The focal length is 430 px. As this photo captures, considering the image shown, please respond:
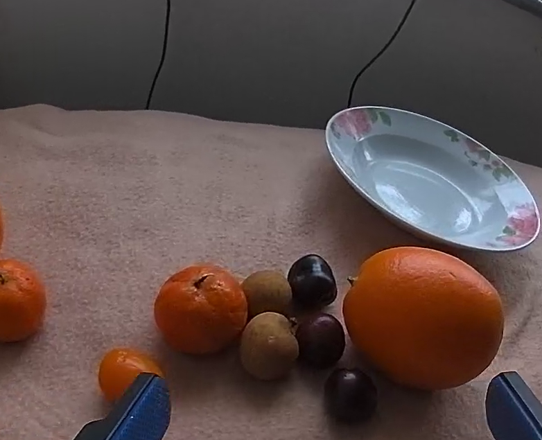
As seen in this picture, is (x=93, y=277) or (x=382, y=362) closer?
(x=382, y=362)

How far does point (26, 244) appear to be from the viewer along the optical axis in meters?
0.21

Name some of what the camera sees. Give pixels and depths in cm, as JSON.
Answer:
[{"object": "small mandarin", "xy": [10, 300], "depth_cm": 15.8}, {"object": "big orange", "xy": [421, 326], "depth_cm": 16.2}, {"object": "kumquat", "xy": [121, 371], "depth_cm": 15.2}, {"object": "empty flowered plate", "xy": [430, 177], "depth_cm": 34.1}]

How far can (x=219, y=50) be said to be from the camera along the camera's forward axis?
443 millimetres

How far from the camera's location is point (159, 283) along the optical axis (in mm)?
211

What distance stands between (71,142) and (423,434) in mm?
290

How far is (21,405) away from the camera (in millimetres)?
145

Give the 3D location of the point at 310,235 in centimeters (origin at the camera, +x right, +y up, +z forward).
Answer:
(2.4, -0.9, 26.0)

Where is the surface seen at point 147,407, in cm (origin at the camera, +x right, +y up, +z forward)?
(-3.3, -4.7, 9.9)

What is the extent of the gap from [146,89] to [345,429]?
1.361 ft

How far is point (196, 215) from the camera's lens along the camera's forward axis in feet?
0.84

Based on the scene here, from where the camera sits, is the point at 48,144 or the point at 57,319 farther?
the point at 48,144

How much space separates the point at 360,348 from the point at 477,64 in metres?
0.47

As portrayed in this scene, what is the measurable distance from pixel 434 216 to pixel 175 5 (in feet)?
1.10

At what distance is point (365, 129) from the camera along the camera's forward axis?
342mm

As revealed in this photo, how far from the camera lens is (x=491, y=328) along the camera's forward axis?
164 mm

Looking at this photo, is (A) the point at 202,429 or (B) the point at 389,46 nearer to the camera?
(A) the point at 202,429

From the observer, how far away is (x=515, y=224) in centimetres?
28.3
